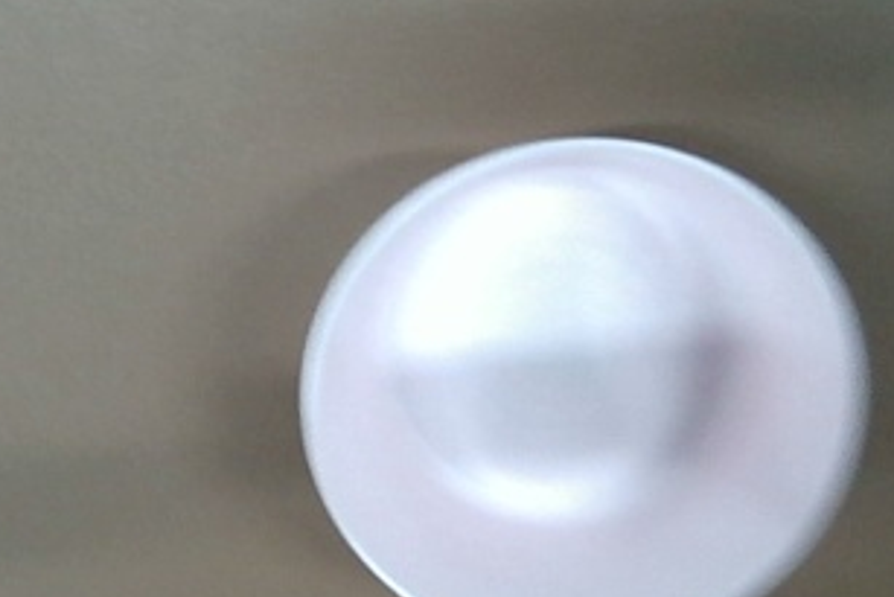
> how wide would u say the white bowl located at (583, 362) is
122 mm
